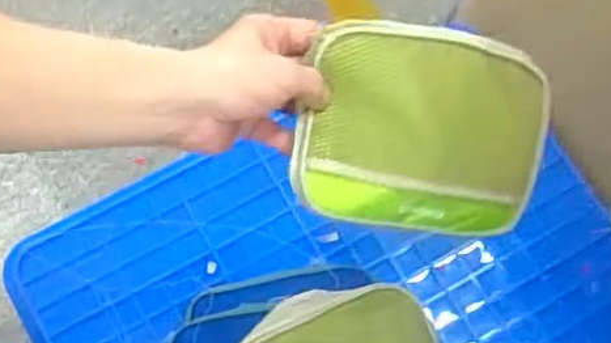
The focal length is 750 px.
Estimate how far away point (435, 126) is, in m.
0.527
